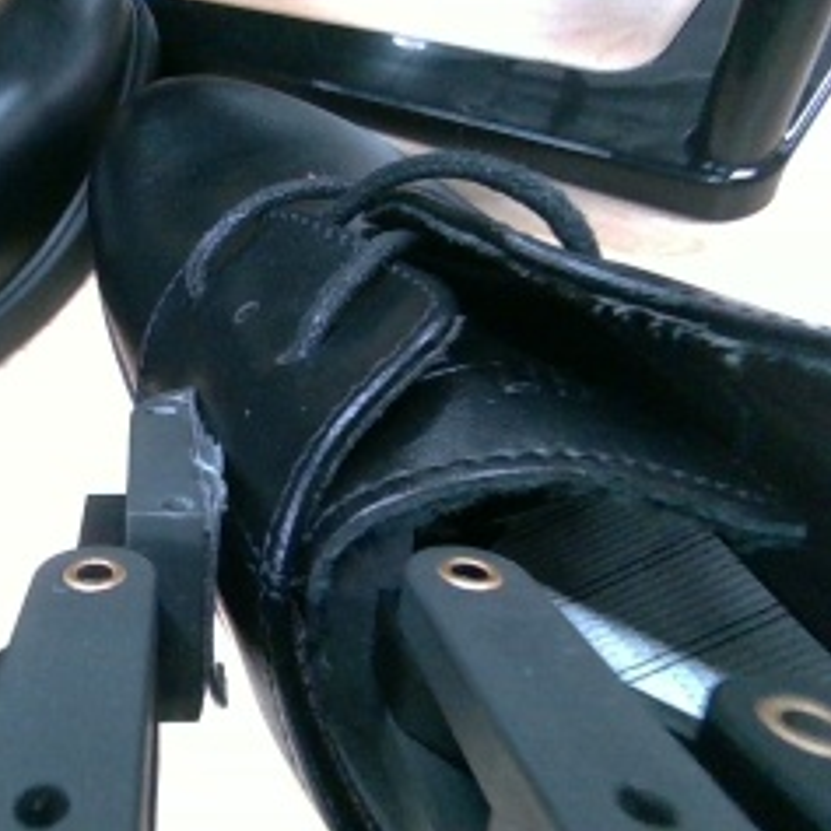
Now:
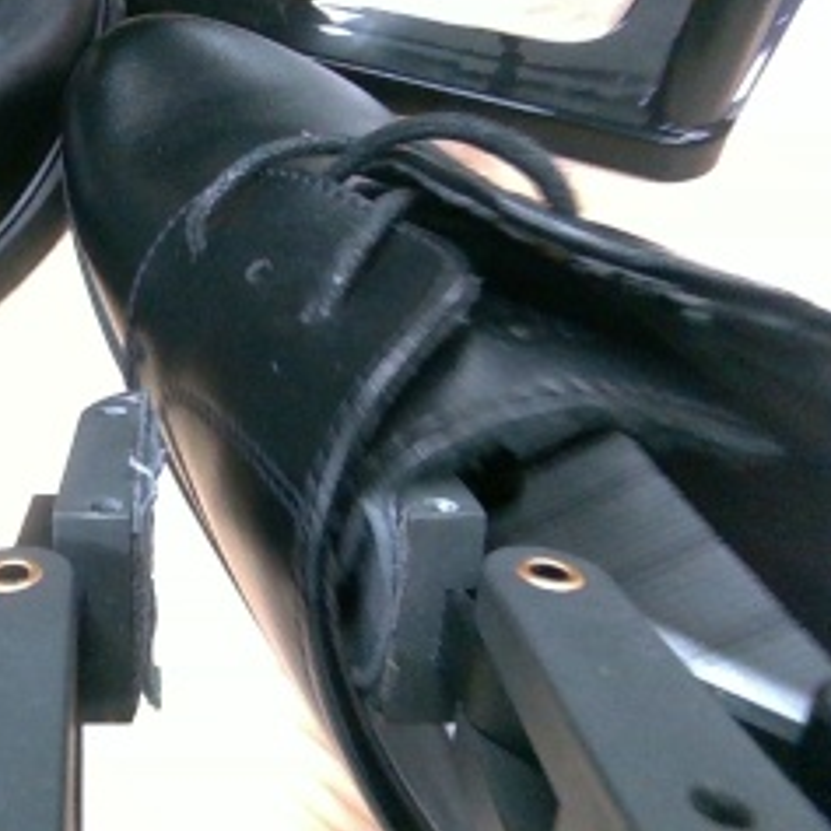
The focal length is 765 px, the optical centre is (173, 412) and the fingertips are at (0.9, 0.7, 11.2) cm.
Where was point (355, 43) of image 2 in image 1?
[400, 77]
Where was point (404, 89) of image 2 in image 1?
[450, 128]
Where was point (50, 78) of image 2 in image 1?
[78, 121]
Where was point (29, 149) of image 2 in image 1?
[56, 192]
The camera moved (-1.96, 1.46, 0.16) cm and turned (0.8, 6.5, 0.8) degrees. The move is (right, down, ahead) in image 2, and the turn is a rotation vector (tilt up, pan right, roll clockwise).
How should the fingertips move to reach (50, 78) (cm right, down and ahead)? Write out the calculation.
Same point in image 1: (78, 121)
Lens distortion: small
With the camera's turn undone = (78, 121) rotated by (-0.8, -6.5, -0.8) degrees = (-15, 129)
Disparity in x = -15 - 50 = -65 px
Pixels from centre = -15 - 173 = -188 px
Depth = (focal length * move right - pixels from centre * move ahead) / disparity = (765 * (-1.96) - (-188) * 0.16) / (-65) = (-1499.4 - (-30.08)) / (-65) = -1469.32 / (-65) = 22.6 cm
Right of the camera = (x - centre x) * depth / focal length = (50 - 173) * 22.6 / 765 = -3.6 cm
Down from the camera = (y - centre y) * depth / focal length = (78 - 412) * 22.6 / 765 = -9.9 cm
Offset = (right, down, depth) - fingertips = (-3.6, -9.9, 22.6) - (0.9, 0.7, 11.2) = (-4.5, -10.6, 11.4) cm
Between the fingers? no
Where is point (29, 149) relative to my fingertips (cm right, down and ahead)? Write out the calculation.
Same point in image 1: (56, 192)
Lens distortion: small
With the camera's turn undone = (56, 192) rotated by (-0.8, -6.5, -0.8) degrees = (-37, 201)
Disparity in x = -37 - 29 = -66 px
Pixels from centre = -37 - 173 = -210 px
Depth = (focal length * move right - pixels from centre * move ahead) / disparity = (765 * (-1.96) - (-210) * 0.16) / (-66) = (-1499.4 - (-33.6)) / (-66) = -1465.8 / (-66) = 22.2 cm
Right of the camera = (x - centre x) * depth / focal length = (29 - 173) * 22.2 / 765 = -4.2 cm
Down from the camera = (y - centre y) * depth / focal length = (149 - 412) * 22.2 / 765 = -7.6 cm
Offset = (right, down, depth) - fingertips = (-4.2, -7.6, 22.2) - (0.9, 0.7, 11.2) = (-5.1, -8.3, 11.0) cm
Between the fingers? no
